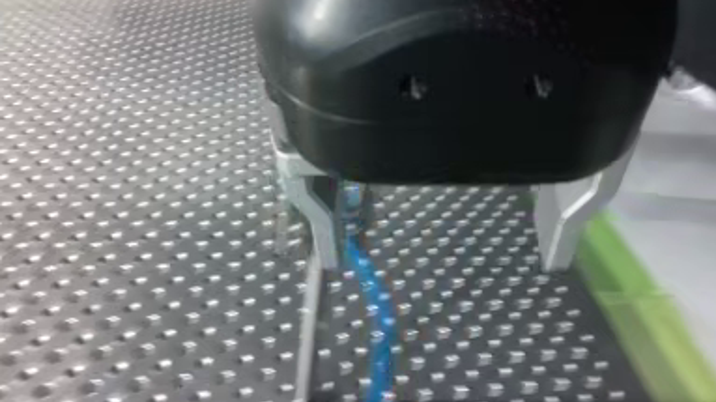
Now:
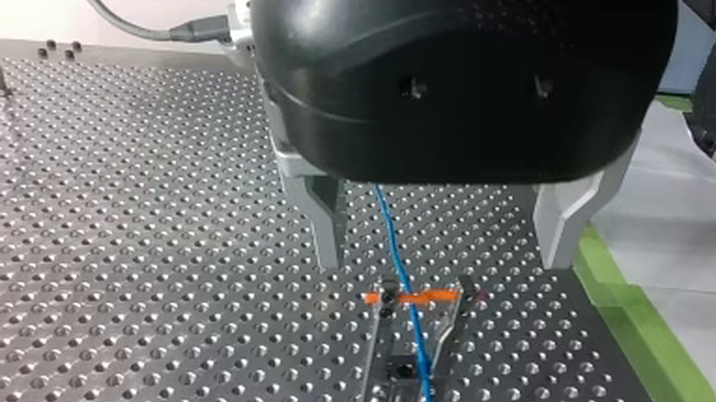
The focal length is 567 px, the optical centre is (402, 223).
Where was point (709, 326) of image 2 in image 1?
[652, 224]
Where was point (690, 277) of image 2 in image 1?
[636, 183]
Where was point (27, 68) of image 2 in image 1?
out of view
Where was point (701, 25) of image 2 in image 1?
out of view
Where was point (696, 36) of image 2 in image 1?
out of view
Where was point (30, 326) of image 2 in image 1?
out of view
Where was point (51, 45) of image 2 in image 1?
out of view
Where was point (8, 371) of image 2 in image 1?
out of view
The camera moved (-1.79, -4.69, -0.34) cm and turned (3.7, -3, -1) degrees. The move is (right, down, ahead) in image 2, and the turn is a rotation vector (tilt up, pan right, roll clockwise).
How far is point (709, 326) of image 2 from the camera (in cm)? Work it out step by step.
Same point in image 1: (652, 224)
Lens distortion: small
With the camera's turn undone = (652, 224) rotated by (-3.7, 3, 1) degrees = (689, 266)
Shift in y = 266 - 326 = -60 px
Pixels from centre = 266 - 223 = 43 px
Depth = (focal length * move down - pixels from centre * move ahead) / shift = (567 * (-4.69) - 43 * (-0.34)) / (-60) = (-2659.23 - (-14.62)) / (-60) = -2644.61 / (-60) = 44.1 cm
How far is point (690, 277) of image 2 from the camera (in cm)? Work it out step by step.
Same point in image 1: (636, 183)
Lens distortion: small
With the camera's turn undone = (636, 183) rotated by (-3.7, 3, 1) degrees = (671, 224)
Shift in y = 224 - 277 = -53 px
Pixels from centre = 224 - 223 = 1 px
Depth = (focal length * move down - pixels from centre * move ahead) / shift = (567 * (-4.69) - 1 * (-0.34)) / (-53) = (-2659.23 - (-0.34)) / (-53) = -2658.89 / (-53) = 50.2 cm
